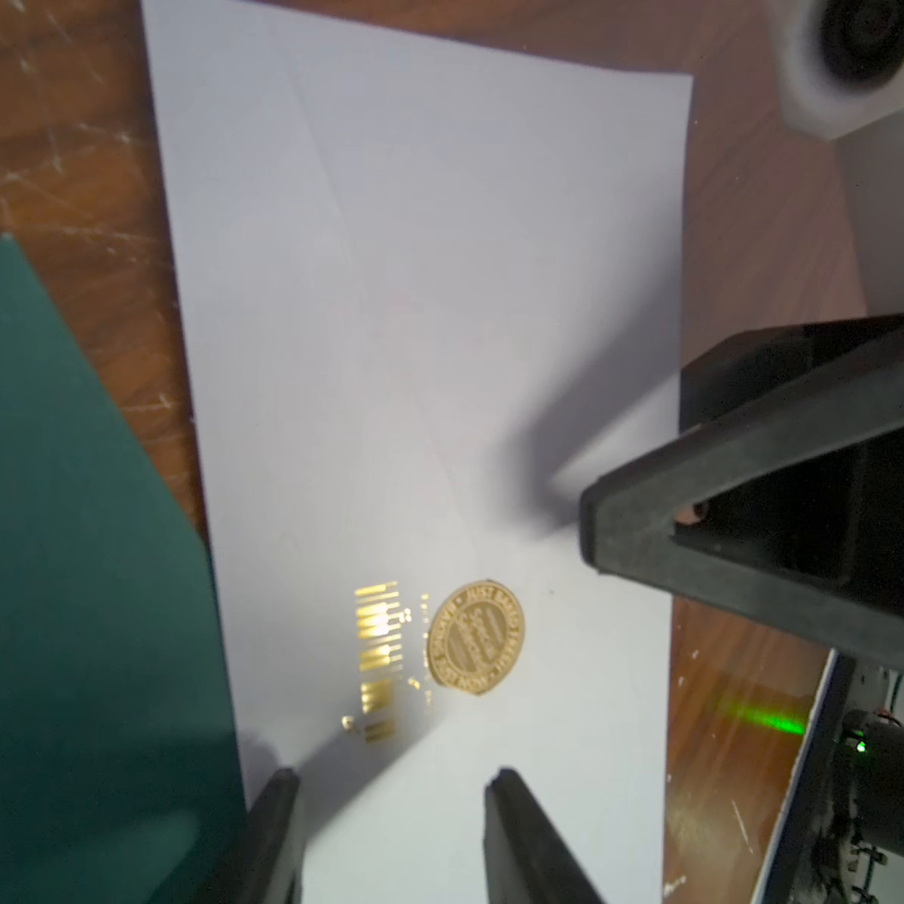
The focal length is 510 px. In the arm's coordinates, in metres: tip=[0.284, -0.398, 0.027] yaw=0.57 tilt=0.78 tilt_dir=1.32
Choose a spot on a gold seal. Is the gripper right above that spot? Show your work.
Gold seal: pixel (476, 639)
Spot straight below the gripper: (361, 759)
Offset right in the picture ≈ 0.030 m
Offset up in the picture ≈ 0.019 m
Picture right, in the arm's axes = (cos(yaw), sin(yaw)) = (cos(0.57), sin(0.57)) = (0.842, 0.540)
Picture up, in the arm's axes = (-sin(yaw), cos(yaw)) = (-0.540, 0.842)
Move = offset right × picture right + offset up × picture up = 0.030 × (0.842, 0.540) + 0.019 × (-0.540, 0.842) = (0.015, 0.032) m
Goal = tip + move = (0.284, -0.398) + (0.015, 0.032) = (0.299, -0.366) m
Distance to move = √(0.015² + 0.032²) = 0.035 m
Lined up (within 0.02 m)? 0.035 ≥ 0.02, so no
